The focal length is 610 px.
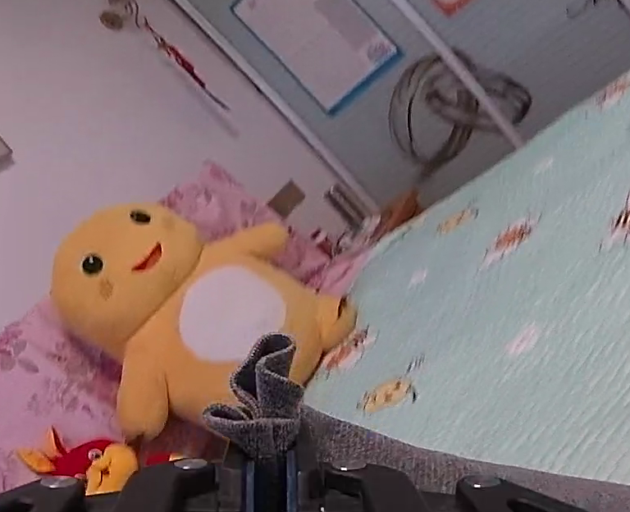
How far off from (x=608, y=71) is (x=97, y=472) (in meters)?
2.06

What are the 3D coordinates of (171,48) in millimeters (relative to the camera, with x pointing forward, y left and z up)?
(2167, 525, 780)

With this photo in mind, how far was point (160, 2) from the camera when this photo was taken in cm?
237.6

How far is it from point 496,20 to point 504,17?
1.23 inches

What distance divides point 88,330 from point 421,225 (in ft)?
2.80

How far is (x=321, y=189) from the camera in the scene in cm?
245.6

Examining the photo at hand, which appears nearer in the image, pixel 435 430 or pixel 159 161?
pixel 435 430

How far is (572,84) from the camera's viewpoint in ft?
6.79

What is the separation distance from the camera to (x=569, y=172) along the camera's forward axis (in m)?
1.06

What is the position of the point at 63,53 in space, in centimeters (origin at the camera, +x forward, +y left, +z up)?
(189.6, 84.5, 70.3)

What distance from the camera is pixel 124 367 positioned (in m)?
1.18

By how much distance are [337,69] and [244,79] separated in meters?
0.40

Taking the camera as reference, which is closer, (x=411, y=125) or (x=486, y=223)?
(x=486, y=223)

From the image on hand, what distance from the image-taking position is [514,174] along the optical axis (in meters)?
1.31

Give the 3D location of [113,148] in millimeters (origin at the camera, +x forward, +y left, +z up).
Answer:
(1847, 629, 346)

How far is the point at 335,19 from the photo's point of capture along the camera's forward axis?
7.461 feet

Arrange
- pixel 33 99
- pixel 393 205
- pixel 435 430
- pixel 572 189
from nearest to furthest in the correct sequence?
1. pixel 435 430
2. pixel 572 189
3. pixel 33 99
4. pixel 393 205

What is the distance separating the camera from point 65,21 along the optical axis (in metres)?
1.98

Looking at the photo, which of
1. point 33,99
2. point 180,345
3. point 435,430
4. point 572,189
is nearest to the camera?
point 435,430

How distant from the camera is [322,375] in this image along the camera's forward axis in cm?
121.1

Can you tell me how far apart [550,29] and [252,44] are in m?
1.19

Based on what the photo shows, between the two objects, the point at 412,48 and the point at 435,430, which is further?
the point at 412,48

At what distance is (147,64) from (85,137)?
0.50m
